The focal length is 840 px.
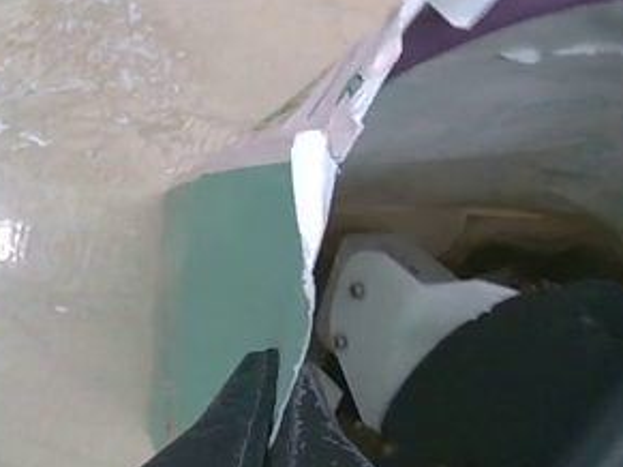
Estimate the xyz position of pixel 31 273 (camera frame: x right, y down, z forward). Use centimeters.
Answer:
(-12.0, 1.7, 35.9)

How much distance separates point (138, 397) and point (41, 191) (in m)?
0.098

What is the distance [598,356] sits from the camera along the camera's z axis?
0.475 ft

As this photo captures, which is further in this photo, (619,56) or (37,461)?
(37,461)

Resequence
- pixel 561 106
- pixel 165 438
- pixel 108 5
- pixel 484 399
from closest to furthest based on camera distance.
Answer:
1. pixel 484 399
2. pixel 561 106
3. pixel 165 438
4. pixel 108 5

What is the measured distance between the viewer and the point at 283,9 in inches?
15.69

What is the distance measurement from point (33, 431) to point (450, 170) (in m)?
0.208

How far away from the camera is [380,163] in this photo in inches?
10.05

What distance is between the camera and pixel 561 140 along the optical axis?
0.799 ft

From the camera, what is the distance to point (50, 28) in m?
0.374

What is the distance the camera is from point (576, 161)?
0.257 m

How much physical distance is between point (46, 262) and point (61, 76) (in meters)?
0.083

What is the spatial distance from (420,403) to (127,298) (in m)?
0.219

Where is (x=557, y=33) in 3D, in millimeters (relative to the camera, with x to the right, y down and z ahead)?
(53, -43, 177)

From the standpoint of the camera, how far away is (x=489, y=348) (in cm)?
16.9

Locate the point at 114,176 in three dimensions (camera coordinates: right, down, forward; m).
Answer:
(-0.087, -0.025, 0.372)

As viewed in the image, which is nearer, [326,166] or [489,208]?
[326,166]

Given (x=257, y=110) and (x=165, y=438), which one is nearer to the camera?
(x=165, y=438)

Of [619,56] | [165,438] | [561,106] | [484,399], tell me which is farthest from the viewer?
[165,438]

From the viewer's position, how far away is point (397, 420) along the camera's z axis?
0.175 metres

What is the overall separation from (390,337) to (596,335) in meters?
0.098

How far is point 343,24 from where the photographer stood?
40.4 cm
